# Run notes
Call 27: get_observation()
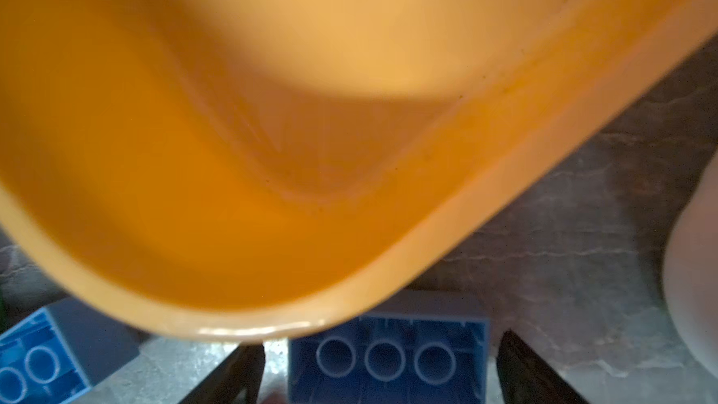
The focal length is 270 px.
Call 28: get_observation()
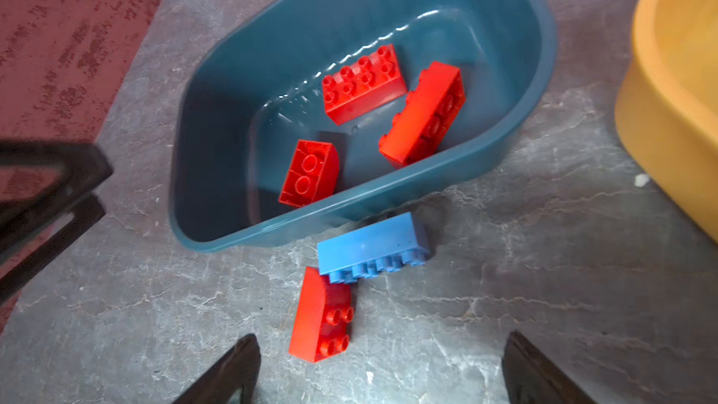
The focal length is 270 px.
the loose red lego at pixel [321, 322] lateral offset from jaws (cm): left by 3
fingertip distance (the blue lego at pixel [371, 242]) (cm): 7
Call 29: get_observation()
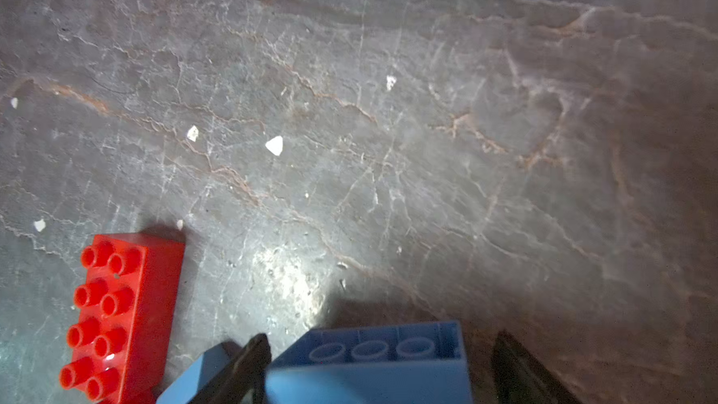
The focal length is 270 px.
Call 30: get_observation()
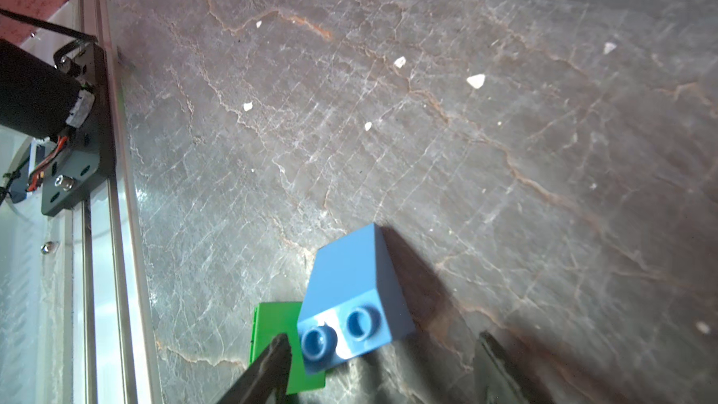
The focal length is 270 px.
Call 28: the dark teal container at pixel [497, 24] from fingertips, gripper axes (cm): right by 7, up by 10 and forward by 13
